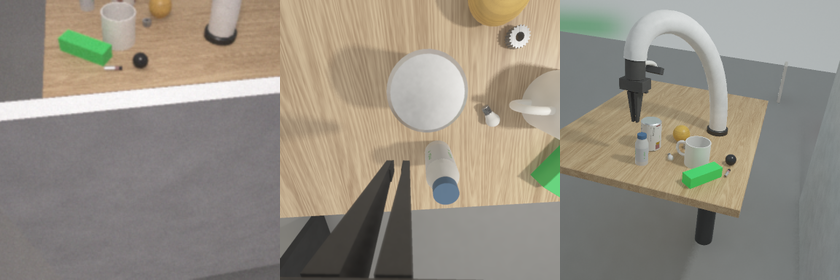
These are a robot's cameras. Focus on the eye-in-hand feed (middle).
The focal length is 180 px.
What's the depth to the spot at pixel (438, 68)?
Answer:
0.15 meters or so.
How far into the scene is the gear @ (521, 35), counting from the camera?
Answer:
Close to 0.23 meters.
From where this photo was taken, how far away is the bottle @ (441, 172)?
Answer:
The depth is 0.21 meters.
